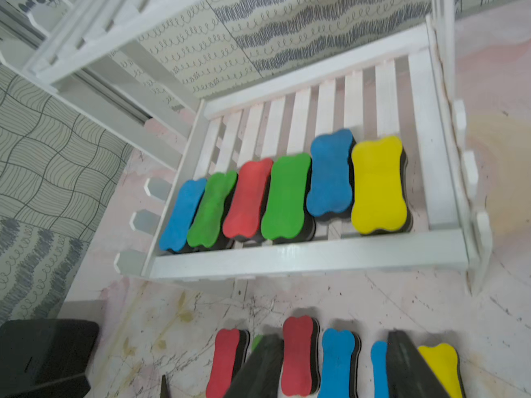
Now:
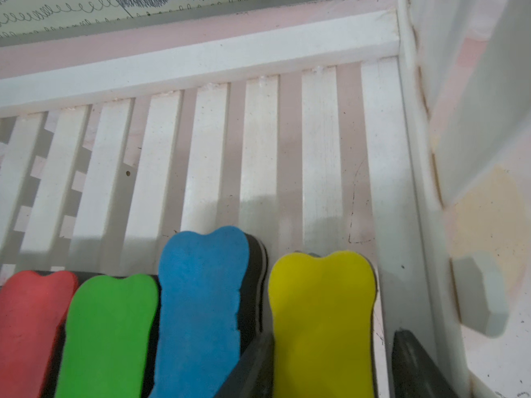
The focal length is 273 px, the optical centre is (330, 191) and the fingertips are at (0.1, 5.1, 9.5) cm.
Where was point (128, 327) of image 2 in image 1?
[297, 171]
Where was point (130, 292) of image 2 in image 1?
[298, 159]
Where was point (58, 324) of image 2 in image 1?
[267, 175]
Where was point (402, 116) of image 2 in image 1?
[432, 73]
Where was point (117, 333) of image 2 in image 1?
[293, 173]
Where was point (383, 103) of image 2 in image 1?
[421, 70]
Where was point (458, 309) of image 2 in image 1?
[458, 149]
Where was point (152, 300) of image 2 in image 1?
[308, 161]
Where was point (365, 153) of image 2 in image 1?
[411, 95]
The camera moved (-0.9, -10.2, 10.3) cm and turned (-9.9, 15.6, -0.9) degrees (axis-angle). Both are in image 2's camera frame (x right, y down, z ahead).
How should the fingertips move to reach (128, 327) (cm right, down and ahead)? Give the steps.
Match in image 1: (297, 171)
Lens distortion: small
With the camera's turn undone = (297, 171) rotated by (9.9, -15.6, 0.9) degrees = (215, 118)
Disparity in y = 118 - 327 = -209 px
Pixels from centre = 118 - 191 = -73 px
Depth = (focal length * move down - pixels from centre * move ahead) / disparity = (273 * (-10.2) - (-73) * 10.3) / (-209) = (-2784.6 - (-751.9)) / (-209) = -2032.7 / (-209) = 9.7 cm
Right of the camera: about -7.2 cm
Down from the camera: about 4.5 cm
From the fingertips = (right, down, depth) - fingertips = (-7.2, 4.5, 9.7) - (0.1, 5.1, 9.5) = (-7.3, -0.6, 0.2) cm
Would the fingertips close on that exact spot? no
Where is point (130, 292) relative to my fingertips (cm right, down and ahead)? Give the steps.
Match in image 1: (298, 159)
Lens distortion: small
With the camera's turn undone = (298, 159) rotated by (9.9, -15.6, 0.9) degrees = (216, 104)
Disparity in y = 104 - 292 = -188 px
Pixels from centre = 104 - 191 = -87 px
Depth = (focal length * move down - pixels from centre * move ahead) / disparity = (273 * (-10.2) - (-87) * 10.3) / (-188) = (-2784.6 - (-896.1)) / (-188) = -1888.5 / (-188) = 10.0 cm
Right of the camera: about -7.3 cm
Down from the camera: about 3.5 cm
From the fingertips = (right, down, depth) - fingertips = (-7.3, 3.5, 10.0) - (0.1, 5.1, 9.5) = (-7.4, -1.6, 0.5) cm
Would the fingertips close on that exact spot? no
